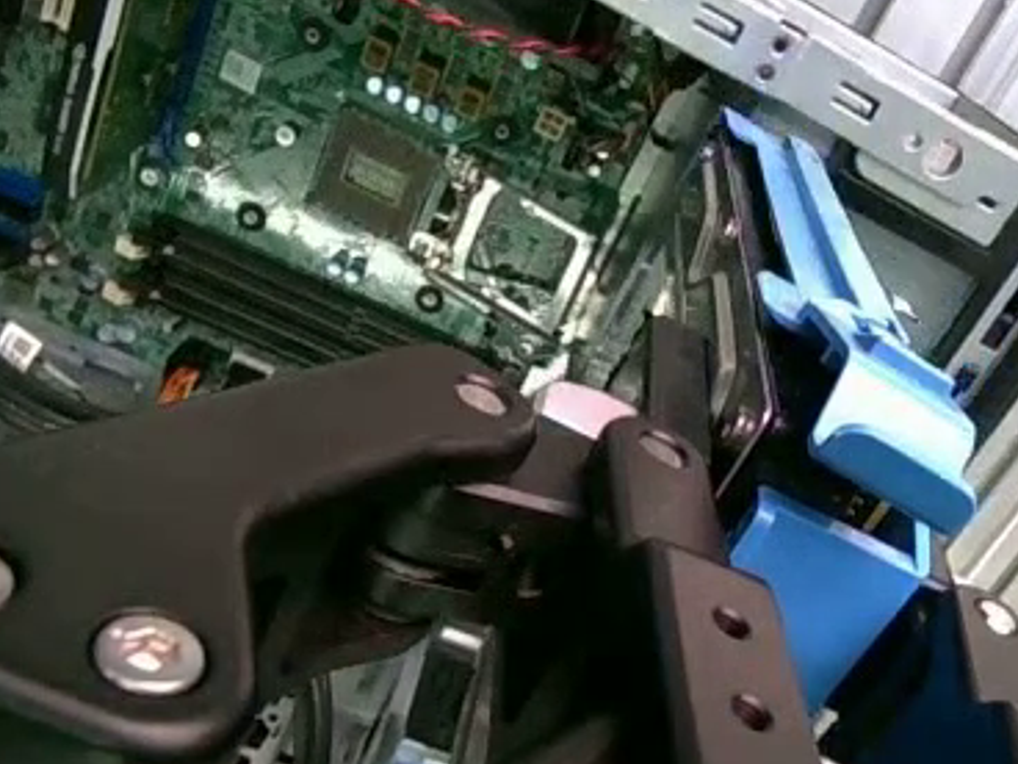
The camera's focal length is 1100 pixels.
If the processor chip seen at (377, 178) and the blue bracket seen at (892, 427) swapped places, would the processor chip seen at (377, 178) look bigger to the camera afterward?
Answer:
yes
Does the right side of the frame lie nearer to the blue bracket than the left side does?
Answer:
yes
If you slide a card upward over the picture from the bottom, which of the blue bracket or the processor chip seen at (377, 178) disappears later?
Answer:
the processor chip
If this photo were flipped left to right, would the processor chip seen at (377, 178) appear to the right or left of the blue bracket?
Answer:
right
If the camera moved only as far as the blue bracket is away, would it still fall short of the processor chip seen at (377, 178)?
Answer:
yes
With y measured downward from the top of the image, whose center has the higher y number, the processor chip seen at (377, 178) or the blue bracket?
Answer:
the blue bracket
